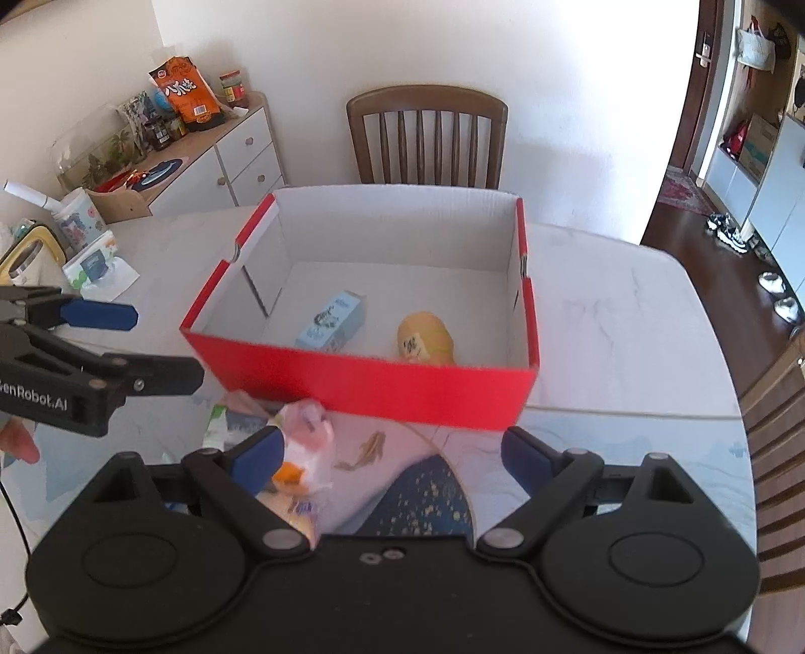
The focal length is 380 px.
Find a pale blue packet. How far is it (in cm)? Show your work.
Position in the image: (336, 323)
Edges: (319, 313), (348, 339)
Size in pixels = sqrt((348 - 319)**2 + (339 - 313)**2) = 39 px
Real size ~ 4.0 cm
Depth = focal length * real size / size in pixels = 380 * 4.0 / 39 = 39.0 cm
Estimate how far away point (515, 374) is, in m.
0.23
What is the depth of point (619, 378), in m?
0.34
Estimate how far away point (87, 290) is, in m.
0.49
